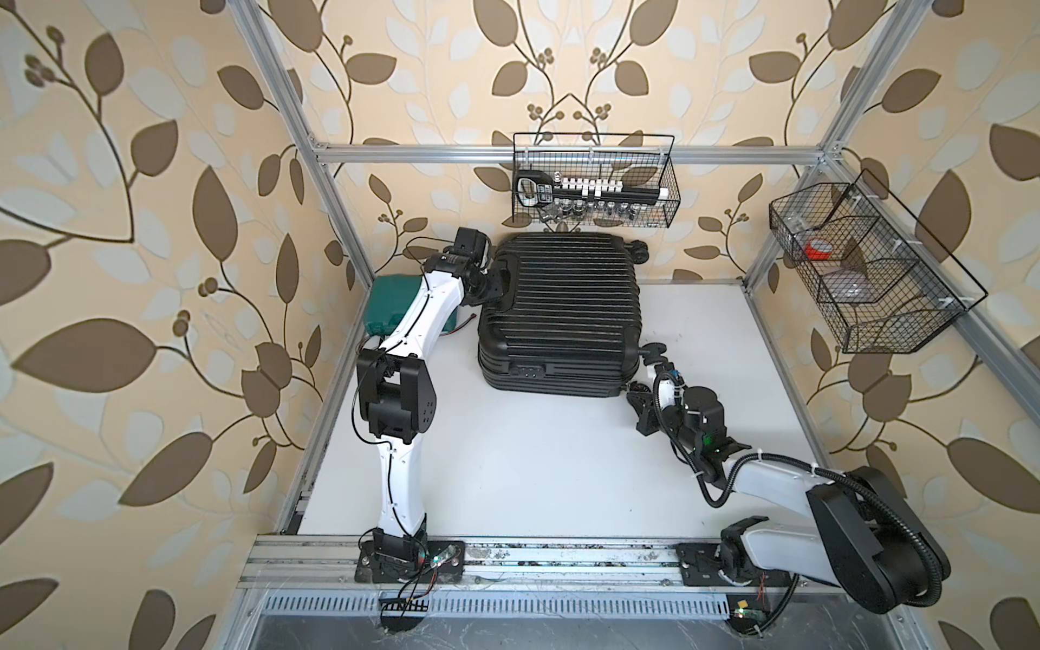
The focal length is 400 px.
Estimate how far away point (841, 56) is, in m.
0.794
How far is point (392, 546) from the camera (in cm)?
65.4
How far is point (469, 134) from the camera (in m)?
0.924
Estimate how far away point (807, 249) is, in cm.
83.6
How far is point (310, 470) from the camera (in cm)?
91.5
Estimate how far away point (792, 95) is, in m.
0.855
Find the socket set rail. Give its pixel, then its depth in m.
(597, 193), 0.828 m
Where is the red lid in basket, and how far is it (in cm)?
(820, 249), 82.6 cm
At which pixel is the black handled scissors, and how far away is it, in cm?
(531, 193), 88.2 cm
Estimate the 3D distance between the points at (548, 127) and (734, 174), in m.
0.481
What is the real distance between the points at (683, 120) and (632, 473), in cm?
80.2
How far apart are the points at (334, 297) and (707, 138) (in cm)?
103.1
